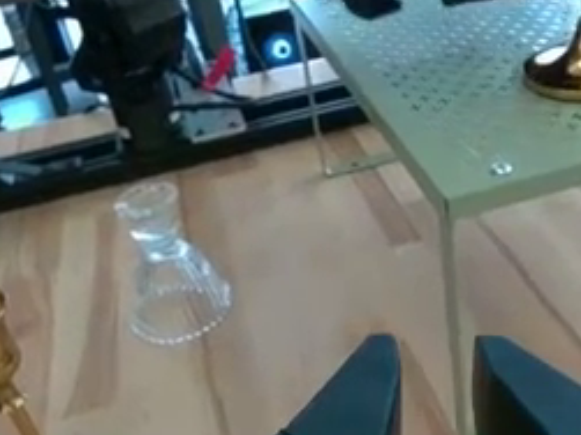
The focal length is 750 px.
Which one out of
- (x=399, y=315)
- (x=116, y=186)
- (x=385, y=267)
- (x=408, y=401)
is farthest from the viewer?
(x=116, y=186)

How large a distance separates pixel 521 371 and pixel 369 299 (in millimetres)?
408

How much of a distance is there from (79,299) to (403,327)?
239 millimetres

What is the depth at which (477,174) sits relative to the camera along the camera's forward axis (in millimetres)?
313

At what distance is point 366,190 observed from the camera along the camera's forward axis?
614mm

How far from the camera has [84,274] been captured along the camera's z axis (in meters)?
0.59

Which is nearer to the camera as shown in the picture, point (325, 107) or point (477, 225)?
point (477, 225)

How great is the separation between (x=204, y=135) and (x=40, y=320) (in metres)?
0.24

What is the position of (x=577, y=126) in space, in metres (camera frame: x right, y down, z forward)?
(0.132, -0.042, 0.334)

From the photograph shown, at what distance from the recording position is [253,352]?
0.47 m

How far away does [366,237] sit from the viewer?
1.832 ft

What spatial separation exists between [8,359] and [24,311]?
0.29 m

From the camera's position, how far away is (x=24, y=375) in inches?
19.54

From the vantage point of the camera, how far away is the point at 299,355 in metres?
0.46

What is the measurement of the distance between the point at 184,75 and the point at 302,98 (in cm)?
11.5

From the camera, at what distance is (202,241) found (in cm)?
59.5

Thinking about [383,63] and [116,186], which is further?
[116,186]

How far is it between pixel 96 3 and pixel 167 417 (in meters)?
0.34

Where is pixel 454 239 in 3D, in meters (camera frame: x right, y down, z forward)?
(0.071, 0.009, 0.318)

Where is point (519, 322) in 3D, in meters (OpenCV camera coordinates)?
(0.141, 0.065, 0.448)

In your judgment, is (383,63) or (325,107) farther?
(325,107)

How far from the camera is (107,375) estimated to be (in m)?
0.48

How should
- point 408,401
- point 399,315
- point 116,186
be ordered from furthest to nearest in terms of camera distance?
point 116,186 → point 399,315 → point 408,401
